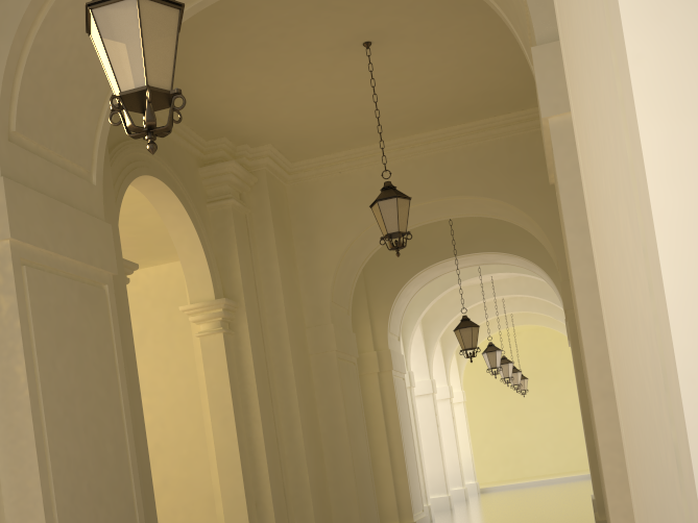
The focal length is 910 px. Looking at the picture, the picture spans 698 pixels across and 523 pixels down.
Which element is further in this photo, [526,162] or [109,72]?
[526,162]

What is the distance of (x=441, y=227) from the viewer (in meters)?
19.0

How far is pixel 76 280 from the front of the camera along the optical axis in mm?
7111

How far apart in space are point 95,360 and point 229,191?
668cm

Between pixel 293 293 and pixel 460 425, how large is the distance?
21.7m

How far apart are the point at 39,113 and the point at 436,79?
673cm

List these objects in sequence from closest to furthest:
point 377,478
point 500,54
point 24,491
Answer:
point 24,491 < point 500,54 < point 377,478

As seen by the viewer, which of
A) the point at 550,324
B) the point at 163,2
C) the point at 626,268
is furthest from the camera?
the point at 550,324

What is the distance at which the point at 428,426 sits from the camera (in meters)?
27.3

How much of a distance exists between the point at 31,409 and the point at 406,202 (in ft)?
18.8

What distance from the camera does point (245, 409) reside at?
12.7m

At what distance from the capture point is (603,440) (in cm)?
512

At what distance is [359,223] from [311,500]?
175 inches

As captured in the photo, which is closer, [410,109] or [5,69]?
[5,69]

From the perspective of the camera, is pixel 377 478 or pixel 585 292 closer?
pixel 585 292

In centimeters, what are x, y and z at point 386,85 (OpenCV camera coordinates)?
(49, -225, 1256)

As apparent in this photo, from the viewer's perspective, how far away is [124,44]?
171 inches

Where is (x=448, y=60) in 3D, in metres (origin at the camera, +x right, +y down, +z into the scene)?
(1.25, -2.47, 12.09)

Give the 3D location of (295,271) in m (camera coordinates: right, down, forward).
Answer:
(-0.84, 0.17, 14.67)

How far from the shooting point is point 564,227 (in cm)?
545

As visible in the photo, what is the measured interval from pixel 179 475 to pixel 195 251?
27.5ft

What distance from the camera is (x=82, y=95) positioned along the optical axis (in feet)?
24.4

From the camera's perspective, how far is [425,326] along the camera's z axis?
2788cm
